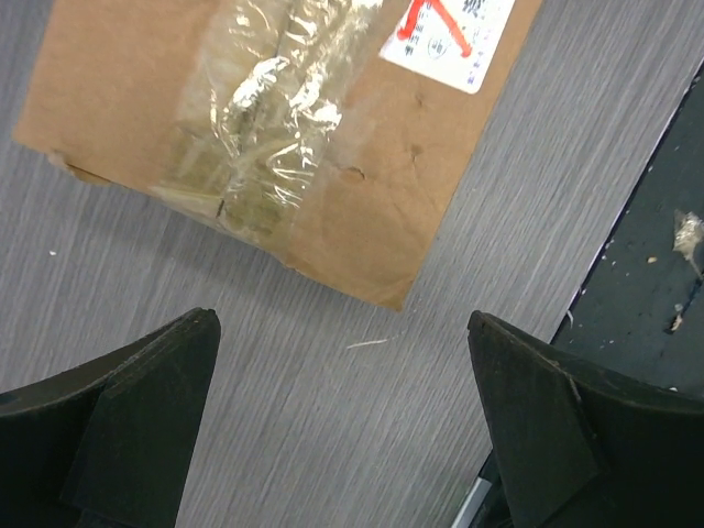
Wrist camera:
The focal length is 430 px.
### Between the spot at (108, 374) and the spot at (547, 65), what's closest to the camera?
The spot at (108, 374).

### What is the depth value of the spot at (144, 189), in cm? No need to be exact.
15 cm.

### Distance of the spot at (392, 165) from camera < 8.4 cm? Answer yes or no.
No.

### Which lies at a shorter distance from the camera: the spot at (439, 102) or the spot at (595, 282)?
The spot at (439, 102).

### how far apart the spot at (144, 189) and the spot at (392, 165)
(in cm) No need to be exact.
9 cm.

